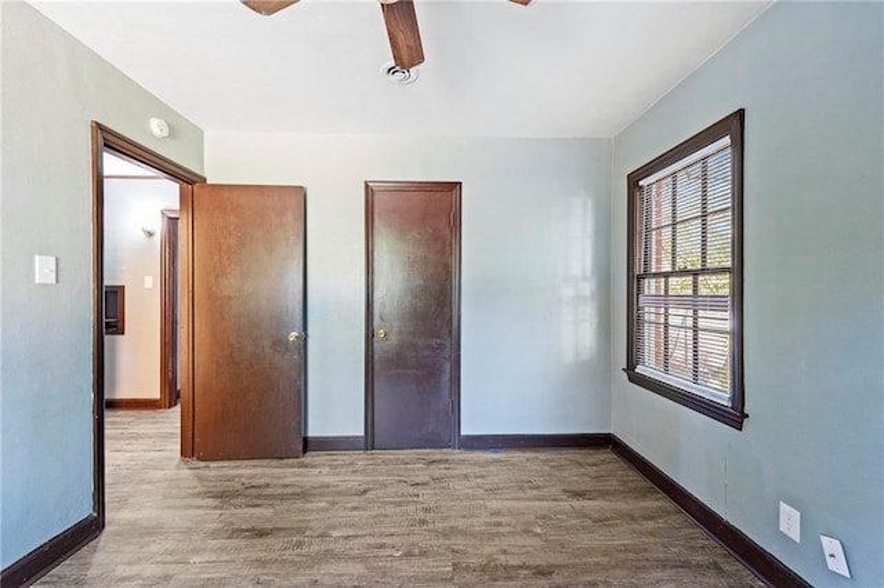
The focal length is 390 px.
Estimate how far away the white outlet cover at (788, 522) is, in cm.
158.4
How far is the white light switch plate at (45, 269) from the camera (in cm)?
173.9
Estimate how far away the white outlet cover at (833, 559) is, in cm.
140.2
